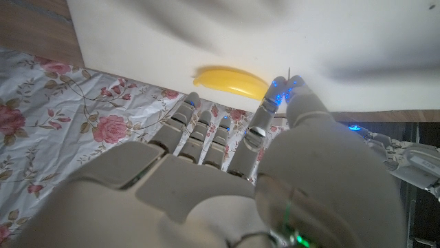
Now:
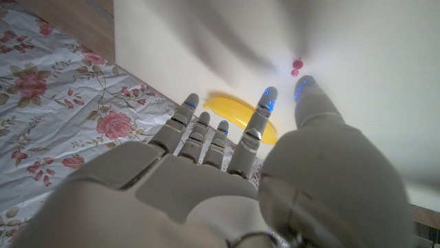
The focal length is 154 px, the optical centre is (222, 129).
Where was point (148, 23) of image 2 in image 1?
[116, 18]
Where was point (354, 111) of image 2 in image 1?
[340, 50]
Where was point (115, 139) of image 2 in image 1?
[117, 142]
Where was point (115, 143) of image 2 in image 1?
[117, 145]
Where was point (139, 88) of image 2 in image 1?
[118, 84]
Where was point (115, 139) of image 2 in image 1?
[116, 142]
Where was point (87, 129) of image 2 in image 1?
[86, 143]
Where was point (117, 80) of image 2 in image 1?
[92, 83]
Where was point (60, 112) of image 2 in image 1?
[51, 136]
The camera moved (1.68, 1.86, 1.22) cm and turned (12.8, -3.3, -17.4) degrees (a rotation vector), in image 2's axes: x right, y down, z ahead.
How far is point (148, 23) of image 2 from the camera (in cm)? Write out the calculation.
In image 1: (116, 18)
Lens distortion: small, but non-square pixels can throw off triangulation
Depth by eye ≈ 19.2 cm
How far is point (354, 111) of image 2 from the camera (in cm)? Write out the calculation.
In image 1: (340, 50)
Lens distortion: small, but non-square pixels can throw off triangulation
Depth by eye ≈ 16.6 cm
